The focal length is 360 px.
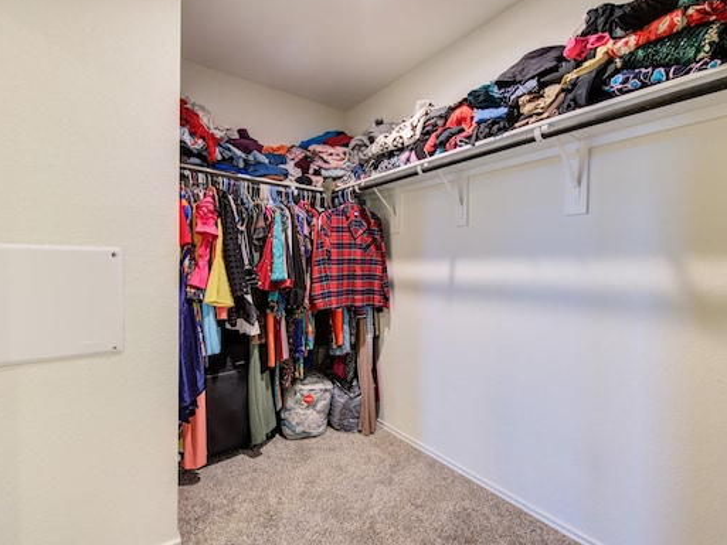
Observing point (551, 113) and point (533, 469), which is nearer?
point (551, 113)

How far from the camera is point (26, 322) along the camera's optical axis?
4.48ft

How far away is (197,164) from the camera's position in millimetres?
2254

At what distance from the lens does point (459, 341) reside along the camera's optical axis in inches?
81.2

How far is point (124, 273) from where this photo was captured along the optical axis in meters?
1.50

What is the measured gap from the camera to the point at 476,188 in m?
1.94

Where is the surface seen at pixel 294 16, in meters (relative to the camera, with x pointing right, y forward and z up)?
(-0.36, 2.01, 1.39)

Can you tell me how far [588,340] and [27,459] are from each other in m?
2.13

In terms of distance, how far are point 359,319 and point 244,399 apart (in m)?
0.88

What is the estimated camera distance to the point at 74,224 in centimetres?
142

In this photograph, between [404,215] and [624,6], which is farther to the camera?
[404,215]

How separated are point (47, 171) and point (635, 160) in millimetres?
2140

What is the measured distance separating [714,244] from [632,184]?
35cm

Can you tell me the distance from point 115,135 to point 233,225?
29.1 inches

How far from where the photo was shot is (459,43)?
6.93ft

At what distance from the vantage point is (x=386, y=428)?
2.64 m

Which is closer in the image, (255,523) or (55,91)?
(55,91)

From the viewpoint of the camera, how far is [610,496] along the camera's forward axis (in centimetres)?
139

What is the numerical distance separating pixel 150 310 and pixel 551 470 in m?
1.87

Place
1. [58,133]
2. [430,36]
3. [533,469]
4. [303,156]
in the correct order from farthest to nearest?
1. [303,156]
2. [430,36]
3. [533,469]
4. [58,133]

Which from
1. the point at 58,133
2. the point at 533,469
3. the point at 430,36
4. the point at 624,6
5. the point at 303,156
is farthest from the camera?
the point at 303,156

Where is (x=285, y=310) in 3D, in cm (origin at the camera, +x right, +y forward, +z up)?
(-49, 245, -25)

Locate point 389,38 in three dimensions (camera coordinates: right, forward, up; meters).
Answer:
(0.16, 2.15, 1.39)
